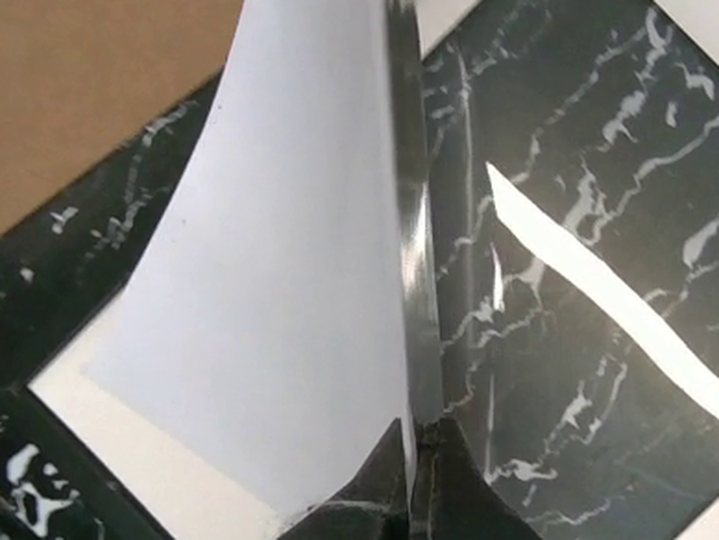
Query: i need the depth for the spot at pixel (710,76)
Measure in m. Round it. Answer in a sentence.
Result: Its depth is about 0.38 m.
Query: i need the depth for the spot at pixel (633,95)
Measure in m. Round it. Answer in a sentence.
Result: Its depth is about 0.39 m.
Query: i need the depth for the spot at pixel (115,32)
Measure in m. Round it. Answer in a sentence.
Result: Its depth is about 0.44 m.
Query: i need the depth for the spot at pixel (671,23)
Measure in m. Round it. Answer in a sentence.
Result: Its depth is about 0.38 m.
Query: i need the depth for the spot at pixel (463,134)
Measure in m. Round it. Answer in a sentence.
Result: Its depth is about 0.40 m.
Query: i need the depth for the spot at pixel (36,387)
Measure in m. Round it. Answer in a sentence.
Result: Its depth is about 0.43 m.
